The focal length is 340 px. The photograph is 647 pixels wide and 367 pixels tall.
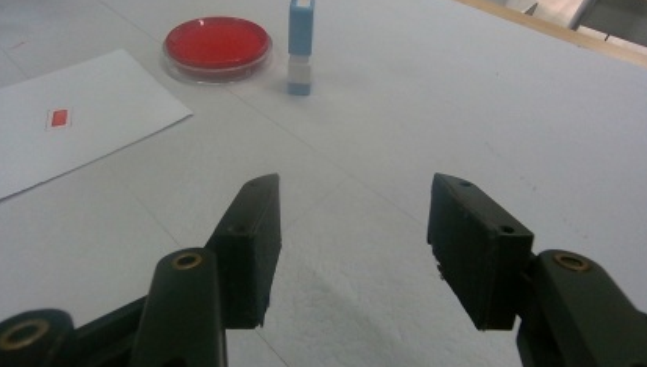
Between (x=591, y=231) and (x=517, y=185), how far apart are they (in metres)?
0.043

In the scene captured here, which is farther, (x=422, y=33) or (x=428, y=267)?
(x=422, y=33)

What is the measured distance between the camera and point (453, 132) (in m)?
0.227

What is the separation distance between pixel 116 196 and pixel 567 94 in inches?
12.83

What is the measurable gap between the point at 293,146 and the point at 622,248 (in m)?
0.186

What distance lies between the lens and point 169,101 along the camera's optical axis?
22.6cm

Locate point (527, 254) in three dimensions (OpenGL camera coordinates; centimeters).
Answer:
(4.2, -1.5, -6.9)

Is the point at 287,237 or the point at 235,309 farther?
the point at 287,237

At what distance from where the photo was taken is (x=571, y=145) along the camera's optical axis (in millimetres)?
229

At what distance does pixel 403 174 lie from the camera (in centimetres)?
19.8

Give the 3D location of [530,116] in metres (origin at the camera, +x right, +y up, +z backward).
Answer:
(0.151, 0.049, -0.246)

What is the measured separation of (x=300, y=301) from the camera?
0.144 m

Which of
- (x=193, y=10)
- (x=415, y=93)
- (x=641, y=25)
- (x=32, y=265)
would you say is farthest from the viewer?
(x=641, y=25)

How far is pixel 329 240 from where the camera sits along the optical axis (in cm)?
16.5

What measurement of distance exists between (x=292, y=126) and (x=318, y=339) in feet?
0.429

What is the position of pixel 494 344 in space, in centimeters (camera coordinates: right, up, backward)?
(7.0, -6.6, -13.9)

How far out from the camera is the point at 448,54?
0.300m

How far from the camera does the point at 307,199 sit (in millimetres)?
180

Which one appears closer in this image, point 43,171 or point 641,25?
point 43,171

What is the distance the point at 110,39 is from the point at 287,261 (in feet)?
0.814

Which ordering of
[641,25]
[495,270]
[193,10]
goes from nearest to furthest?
1. [495,270]
2. [193,10]
3. [641,25]

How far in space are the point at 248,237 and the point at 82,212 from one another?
0.139m

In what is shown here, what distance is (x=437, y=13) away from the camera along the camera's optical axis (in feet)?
1.172
